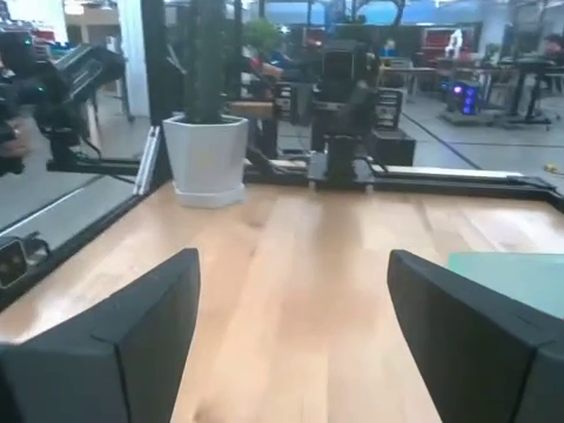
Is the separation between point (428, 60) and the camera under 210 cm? No.
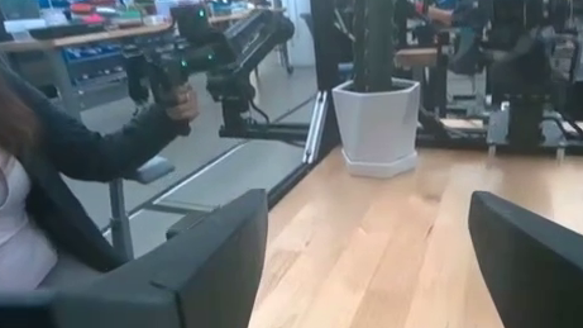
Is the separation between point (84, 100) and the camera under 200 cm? No.
